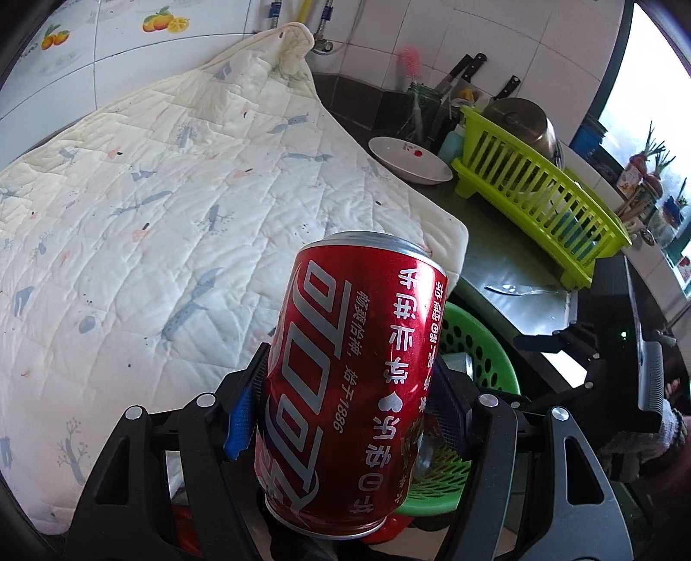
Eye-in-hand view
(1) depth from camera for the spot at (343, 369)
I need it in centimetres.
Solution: Roughly 7.3cm.
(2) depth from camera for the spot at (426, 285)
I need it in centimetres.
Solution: Roughly 8.4cm.
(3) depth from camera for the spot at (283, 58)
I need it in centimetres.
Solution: Roughly 36.3cm.
